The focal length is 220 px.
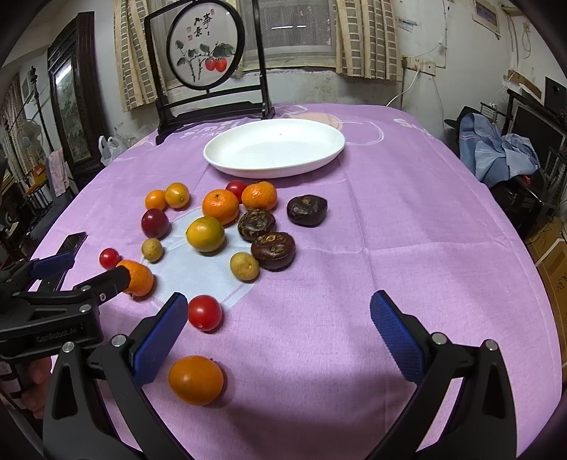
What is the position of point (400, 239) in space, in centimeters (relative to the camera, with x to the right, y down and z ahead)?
(12.8, 0.9, 20.9)

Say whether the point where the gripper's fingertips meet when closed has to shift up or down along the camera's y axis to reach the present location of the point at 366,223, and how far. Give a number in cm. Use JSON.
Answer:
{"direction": "up", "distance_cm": 4.5}

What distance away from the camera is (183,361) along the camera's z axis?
0.394ft

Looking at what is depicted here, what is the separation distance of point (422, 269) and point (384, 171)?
0.188 meters

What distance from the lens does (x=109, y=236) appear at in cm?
26.3

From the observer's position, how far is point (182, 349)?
15.0 cm

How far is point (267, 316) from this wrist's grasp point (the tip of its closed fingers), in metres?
0.055

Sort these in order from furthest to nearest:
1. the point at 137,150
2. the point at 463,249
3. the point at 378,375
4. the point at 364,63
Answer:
the point at 364,63 > the point at 137,150 > the point at 463,249 > the point at 378,375

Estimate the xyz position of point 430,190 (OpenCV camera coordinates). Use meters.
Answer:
(0.222, -0.061, 0.265)

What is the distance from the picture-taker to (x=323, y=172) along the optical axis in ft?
1.071

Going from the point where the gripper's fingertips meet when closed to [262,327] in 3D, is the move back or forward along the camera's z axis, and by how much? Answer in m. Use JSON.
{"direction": "forward", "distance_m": 0.034}

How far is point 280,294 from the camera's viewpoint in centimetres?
18.6

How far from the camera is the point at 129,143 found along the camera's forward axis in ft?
3.957

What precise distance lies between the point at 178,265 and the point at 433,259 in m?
0.269

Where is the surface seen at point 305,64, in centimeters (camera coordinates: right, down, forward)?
(12.8, -86.7, 88.6)

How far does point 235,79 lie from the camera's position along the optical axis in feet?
3.202

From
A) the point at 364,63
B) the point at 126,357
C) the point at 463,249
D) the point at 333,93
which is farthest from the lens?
the point at 333,93

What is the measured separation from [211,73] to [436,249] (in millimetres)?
641

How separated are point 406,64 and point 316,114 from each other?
859mm

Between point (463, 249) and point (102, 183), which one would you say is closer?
point (463, 249)

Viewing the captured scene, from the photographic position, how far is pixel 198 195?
31.1 cm

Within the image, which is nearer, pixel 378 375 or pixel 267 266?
pixel 378 375

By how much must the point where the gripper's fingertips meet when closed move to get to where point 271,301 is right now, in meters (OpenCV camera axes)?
(-0.009, 0.024, 0.052)

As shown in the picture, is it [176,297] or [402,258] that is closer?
[176,297]

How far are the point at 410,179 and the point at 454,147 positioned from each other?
4.126ft

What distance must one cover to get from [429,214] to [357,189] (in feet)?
0.345

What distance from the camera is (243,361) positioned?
0.469 ft
